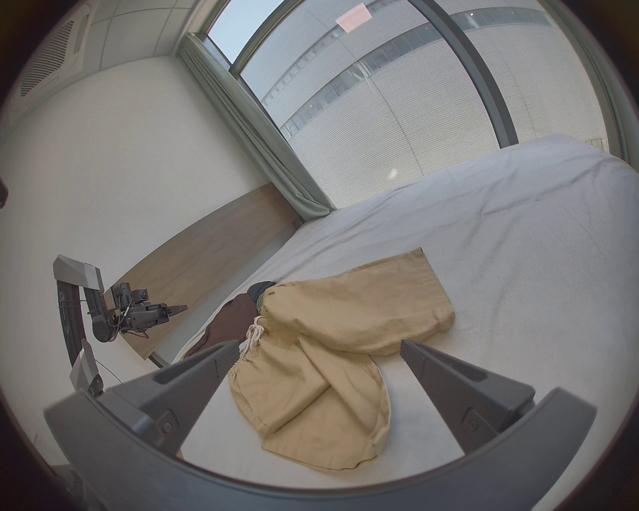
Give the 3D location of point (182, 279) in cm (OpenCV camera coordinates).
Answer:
(-75.4, 12.9, 80.2)

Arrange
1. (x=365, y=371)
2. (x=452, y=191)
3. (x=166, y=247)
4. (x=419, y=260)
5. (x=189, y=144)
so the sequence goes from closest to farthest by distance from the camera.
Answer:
(x=365, y=371), (x=419, y=260), (x=452, y=191), (x=166, y=247), (x=189, y=144)

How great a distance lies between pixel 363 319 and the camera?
0.291 metres

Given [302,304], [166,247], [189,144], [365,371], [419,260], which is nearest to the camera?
[365,371]

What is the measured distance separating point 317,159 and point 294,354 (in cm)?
131.3

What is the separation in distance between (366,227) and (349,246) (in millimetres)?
128

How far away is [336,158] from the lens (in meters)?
1.165

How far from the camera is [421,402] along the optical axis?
13.8 centimetres

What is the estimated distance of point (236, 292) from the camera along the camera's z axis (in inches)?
34.32

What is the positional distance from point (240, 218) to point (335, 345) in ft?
3.700

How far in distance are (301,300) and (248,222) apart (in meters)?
0.934

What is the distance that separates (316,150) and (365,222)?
0.833 meters

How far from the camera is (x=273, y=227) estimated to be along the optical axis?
1.312 metres

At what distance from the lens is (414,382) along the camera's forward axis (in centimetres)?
16.3

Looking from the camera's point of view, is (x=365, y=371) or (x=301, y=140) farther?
(x=301, y=140)

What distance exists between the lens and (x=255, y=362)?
0.349m

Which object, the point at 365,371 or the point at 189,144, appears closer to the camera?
the point at 365,371

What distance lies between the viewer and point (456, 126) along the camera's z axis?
69.9 centimetres

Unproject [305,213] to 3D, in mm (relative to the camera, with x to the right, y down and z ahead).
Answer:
(-106, -343, 1354)

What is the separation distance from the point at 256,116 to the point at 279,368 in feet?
5.017

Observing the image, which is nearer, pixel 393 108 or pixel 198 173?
pixel 393 108

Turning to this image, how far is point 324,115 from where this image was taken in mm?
1014

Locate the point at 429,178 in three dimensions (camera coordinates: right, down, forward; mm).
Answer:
(573, -402, 755)
